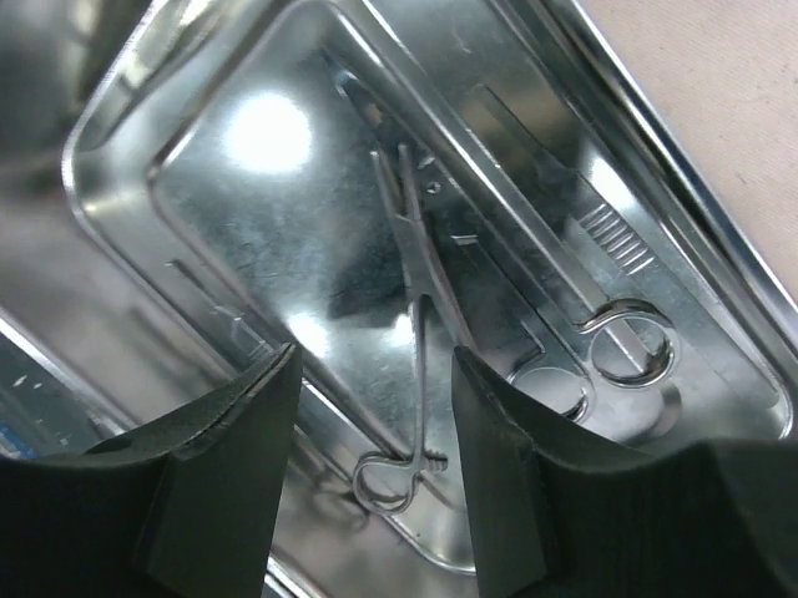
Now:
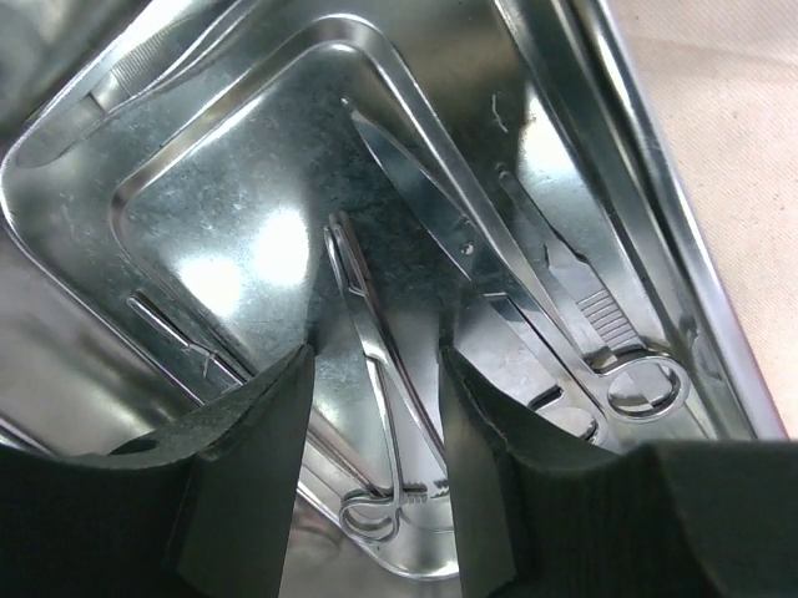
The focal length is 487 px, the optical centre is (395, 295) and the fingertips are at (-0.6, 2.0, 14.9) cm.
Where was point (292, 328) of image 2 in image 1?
[301, 280]
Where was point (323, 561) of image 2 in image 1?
[350, 531]
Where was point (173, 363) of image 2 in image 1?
[208, 327]
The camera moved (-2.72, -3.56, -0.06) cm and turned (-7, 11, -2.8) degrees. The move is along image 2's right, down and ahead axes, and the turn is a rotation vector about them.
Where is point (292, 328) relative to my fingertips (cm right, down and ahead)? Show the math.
Same point in image 1: (301, 280)
Lens distortion: small
With the camera's turn undone = (301, 280) rotated by (7, -11, 2.8) degrees = (199, 210)
Shift in y = 210 - 328 = -118 px
Pixels from centre = 210 - 295 = -85 px
Depth = (focal length * move down - pixels from centre * move ahead) / shift = (487 * (-3.56) - (-85) * (-0.06)) / (-118) = (-1733.72 - 5.1) / (-118) = -1738.82 / (-118) = 14.7 cm
Right of the camera = (x - centre x) * depth / focal length = (292 - 395) * 14.7 / 487 = -3.1 cm
Down from the camera = (y - centre y) * depth / focal length = (328 - 295) * 14.7 / 487 = 1.0 cm
From the fingertips = (right, down, depth) - fingertips = (-3.1, 1.0, 14.7) - (-0.6, 2.0, 14.9) = (-2.5, -1.0, -0.2) cm
Between the fingers? maybe
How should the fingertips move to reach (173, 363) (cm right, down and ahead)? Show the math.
Same point in image 1: (208, 327)
Lens distortion: small
With the camera's turn undone = (208, 327) rotated by (7, -11, 2.8) degrees = (90, 255)
Shift in y = 255 - 363 = -108 px
Pixels from centre = 255 - 295 = -40 px
Depth = (focal length * move down - pixels from centre * move ahead) / shift = (487 * (-3.56) - (-40) * (-0.06)) / (-108) = (-1733.72 - 2.4) / (-108) = -1736.12 / (-108) = 16.1 cm
Right of the camera = (x - centre x) * depth / focal length = (173 - 395) * 16.1 / 487 = -7.3 cm
Down from the camera = (y - centre y) * depth / focal length = (363 - 295) * 16.1 / 487 = 2.2 cm
From the fingertips = (right, down, depth) - fingertips = (-7.3, 2.2, 16.1) - (-0.6, 2.0, 14.9) = (-6.7, 0.2, 1.2) cm
Between the fingers? no
